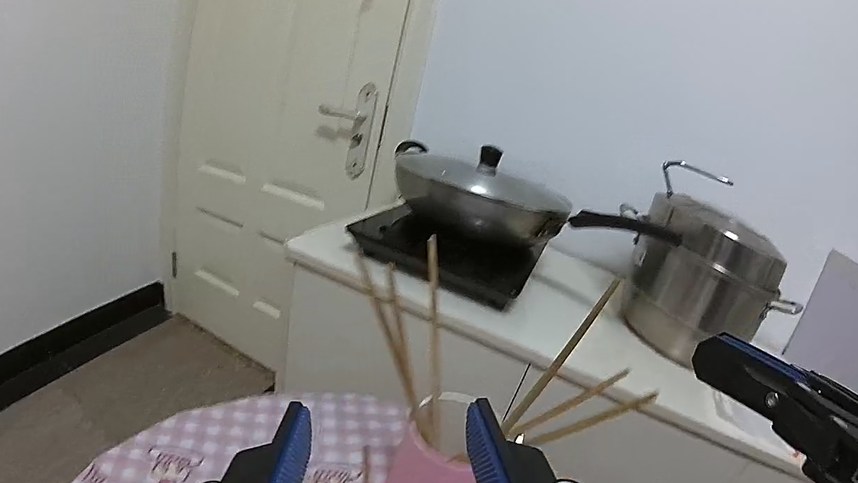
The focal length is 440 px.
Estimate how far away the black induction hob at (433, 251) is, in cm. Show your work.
Actual span ≈ 28.5 cm
Endpoints: (347, 227), (527, 279)
Span in pixels = sqrt((527 - 347)^2 + (279 - 227)^2) = 187 px
Depth = focal length * actual span / span in pixels = 440 * 28.5 / 187 = 67.1 cm
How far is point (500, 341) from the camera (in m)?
0.549
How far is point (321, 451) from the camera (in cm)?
40.8
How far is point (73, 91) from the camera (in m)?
0.995
